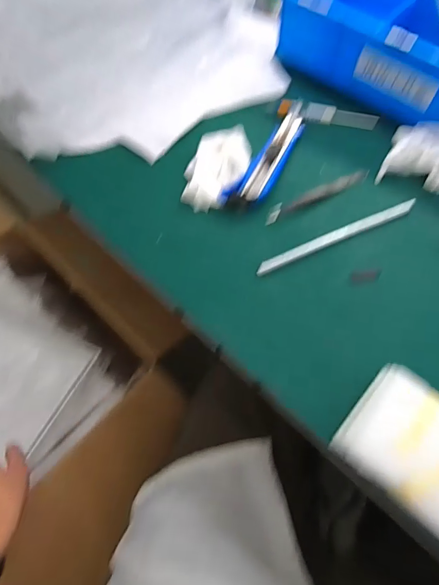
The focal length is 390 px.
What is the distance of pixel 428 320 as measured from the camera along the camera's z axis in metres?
0.398

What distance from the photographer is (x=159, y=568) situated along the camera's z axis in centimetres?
45.1

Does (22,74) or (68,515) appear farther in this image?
(68,515)

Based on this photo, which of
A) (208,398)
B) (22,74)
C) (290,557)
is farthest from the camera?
(208,398)

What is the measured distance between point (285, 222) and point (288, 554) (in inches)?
14.28

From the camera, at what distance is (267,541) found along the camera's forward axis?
444mm

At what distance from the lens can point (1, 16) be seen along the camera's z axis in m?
0.345

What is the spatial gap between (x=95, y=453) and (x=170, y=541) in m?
0.288

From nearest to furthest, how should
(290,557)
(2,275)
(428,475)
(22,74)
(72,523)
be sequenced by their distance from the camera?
(428,475), (22,74), (290,557), (72,523), (2,275)

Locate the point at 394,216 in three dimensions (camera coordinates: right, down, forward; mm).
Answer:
(194, -85, 393)

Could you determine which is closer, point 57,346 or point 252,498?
point 252,498

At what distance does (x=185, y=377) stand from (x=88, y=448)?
9.33 inches

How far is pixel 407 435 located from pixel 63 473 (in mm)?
583

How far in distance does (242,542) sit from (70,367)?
40.1 centimetres

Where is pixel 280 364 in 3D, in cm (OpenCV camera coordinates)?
(6.5, 6.9, 38.8)

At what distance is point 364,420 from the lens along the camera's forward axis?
1.002 ft

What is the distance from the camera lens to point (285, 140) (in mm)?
434

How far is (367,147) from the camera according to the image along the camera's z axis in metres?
0.434

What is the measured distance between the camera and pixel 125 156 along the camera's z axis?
460mm

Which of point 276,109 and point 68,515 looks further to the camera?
point 68,515

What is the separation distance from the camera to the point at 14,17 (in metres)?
0.350

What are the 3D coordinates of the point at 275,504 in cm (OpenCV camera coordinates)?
(7.1, 24.4, 46.7)

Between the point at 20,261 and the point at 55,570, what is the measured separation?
1.662 feet
